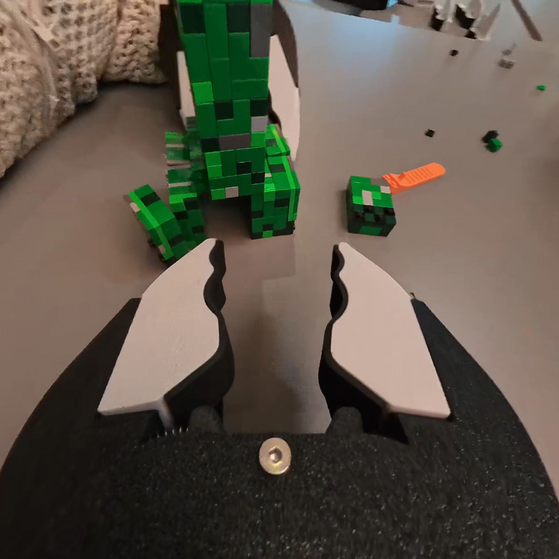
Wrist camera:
Seen from the camera, pixel 552,359 lies at a depth of 0.18 m.
Looking through the camera, the cream knitted blanket at 1,77 is about 0.17 m away.
Pixel 540,78 appears at a camera distance of 0.37 m.
The distance between the lens and pixel 368,186 is 0.22 m.
The distance between the camera and pixel 148,66 comes out to 0.27 m.
Pixel 144,104 is at a depth of 0.28 m.
